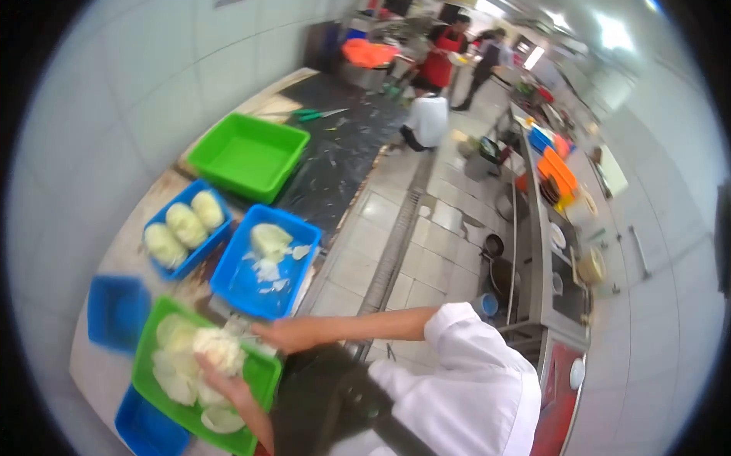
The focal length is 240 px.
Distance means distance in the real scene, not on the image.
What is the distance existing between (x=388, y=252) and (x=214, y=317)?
1.488 metres

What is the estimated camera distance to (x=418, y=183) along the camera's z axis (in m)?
2.388

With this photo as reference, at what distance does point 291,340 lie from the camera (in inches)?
15.73

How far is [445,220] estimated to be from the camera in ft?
7.163

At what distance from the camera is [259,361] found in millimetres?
554

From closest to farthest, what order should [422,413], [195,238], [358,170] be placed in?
[422,413] < [195,238] < [358,170]

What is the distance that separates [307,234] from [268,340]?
0.370m

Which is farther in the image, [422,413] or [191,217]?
[191,217]

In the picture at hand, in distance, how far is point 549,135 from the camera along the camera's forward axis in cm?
171.0

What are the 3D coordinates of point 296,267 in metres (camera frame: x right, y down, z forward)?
(-0.213, 0.122, 0.709)

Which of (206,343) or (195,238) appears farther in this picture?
(195,238)

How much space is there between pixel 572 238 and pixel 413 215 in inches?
57.86

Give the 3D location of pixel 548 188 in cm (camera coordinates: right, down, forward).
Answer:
(138.5, -31.8, 139.5)

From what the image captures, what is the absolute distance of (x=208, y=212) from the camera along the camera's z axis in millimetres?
616

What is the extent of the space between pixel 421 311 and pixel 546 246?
3.983ft

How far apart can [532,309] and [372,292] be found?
43.81 inches

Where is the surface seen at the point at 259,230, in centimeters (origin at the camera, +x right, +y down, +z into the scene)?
(-33.2, 0.4, 69.0)

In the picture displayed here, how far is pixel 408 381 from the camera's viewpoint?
24.8 cm

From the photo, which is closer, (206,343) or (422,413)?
(422,413)

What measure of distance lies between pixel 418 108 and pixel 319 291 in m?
1.747

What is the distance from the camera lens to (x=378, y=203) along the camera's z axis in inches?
82.97

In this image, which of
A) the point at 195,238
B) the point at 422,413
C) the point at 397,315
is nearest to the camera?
the point at 422,413

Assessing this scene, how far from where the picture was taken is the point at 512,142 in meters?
2.302
